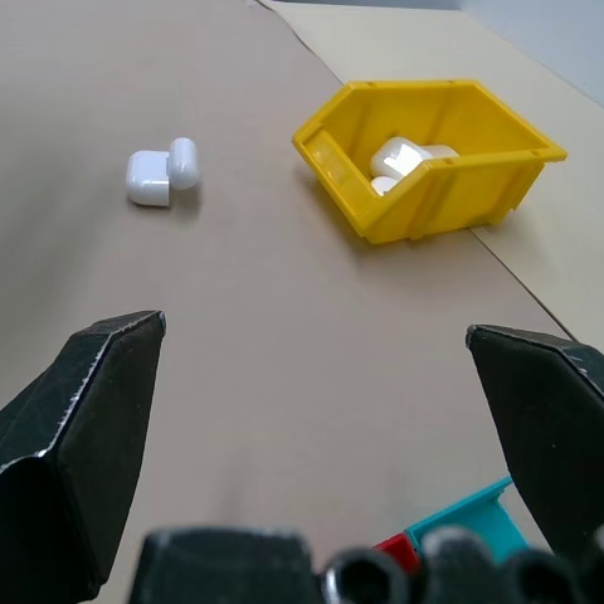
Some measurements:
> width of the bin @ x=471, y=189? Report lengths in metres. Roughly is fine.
Maybe 0.15 metres.
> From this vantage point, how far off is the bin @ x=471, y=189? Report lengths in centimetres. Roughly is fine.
The depth is 34 centimetres.
